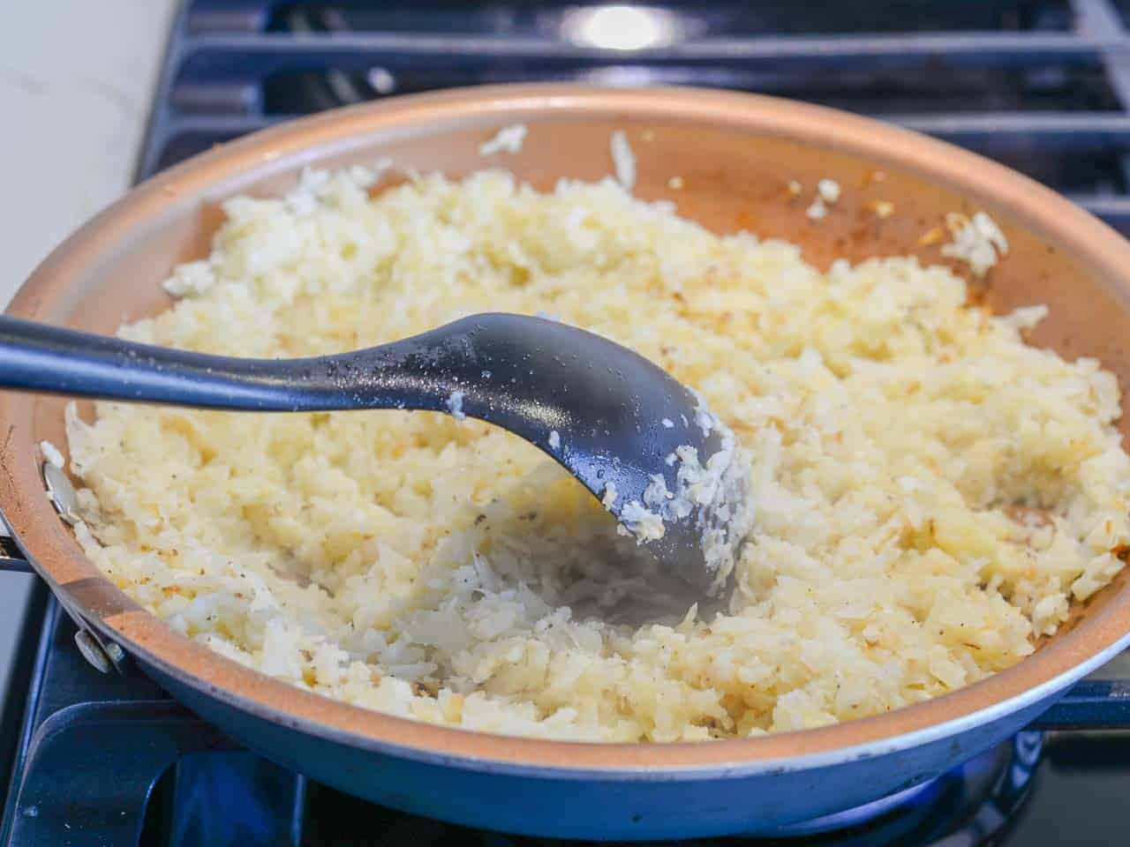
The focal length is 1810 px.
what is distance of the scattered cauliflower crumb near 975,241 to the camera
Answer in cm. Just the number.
50.9
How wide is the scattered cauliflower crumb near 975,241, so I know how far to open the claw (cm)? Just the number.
1.5
